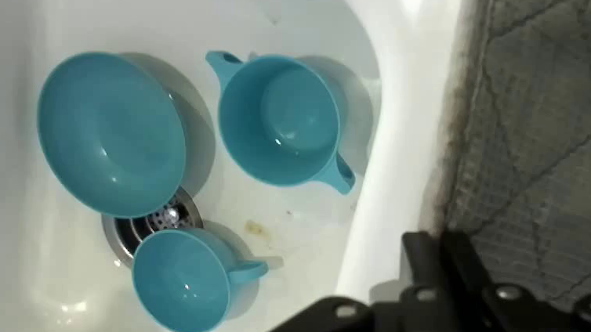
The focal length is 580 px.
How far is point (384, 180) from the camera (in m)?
0.26
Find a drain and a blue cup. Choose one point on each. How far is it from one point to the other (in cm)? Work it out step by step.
Drain: pixel (128, 230), depth ≈ 55.5 cm
Blue cup: pixel (280, 119), depth ≈ 46.3 cm
Offset in the image plane ≈ 18.2 cm
Depth offset = 55.5 - 46.3 = 9.2 cm
Straight-line distance = √(offset in the image plane² + depth offset²) = √(18.2² + 9.2²) = 20.4 cm
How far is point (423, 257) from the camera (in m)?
0.15
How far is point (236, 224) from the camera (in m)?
0.52
